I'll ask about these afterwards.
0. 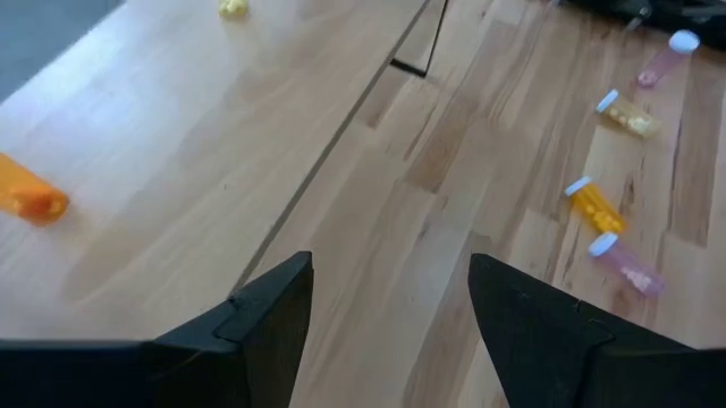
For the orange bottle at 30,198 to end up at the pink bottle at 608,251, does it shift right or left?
right
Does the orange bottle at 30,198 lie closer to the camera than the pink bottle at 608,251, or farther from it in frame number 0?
closer
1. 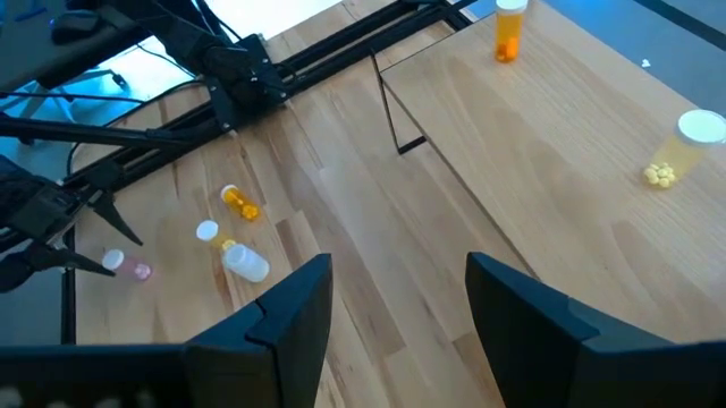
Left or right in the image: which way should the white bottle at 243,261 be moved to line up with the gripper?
right
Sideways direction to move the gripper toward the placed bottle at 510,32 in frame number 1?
right
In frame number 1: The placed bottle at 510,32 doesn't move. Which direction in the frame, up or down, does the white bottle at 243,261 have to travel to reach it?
up
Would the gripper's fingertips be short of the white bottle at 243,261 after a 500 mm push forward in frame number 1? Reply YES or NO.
NO
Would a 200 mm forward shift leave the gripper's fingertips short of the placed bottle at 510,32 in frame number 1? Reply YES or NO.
YES
